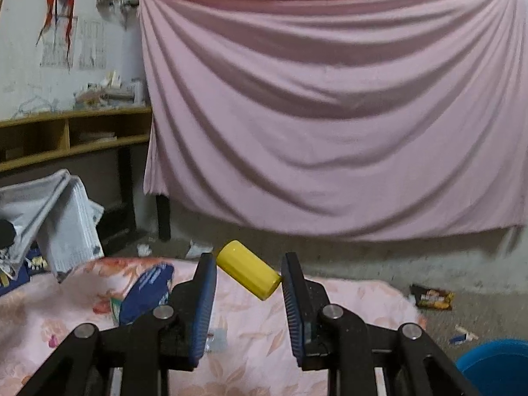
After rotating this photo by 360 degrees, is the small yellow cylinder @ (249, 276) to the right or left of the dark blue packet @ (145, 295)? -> right
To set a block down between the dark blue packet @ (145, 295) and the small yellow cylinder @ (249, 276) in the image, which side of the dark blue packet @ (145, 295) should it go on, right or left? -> right
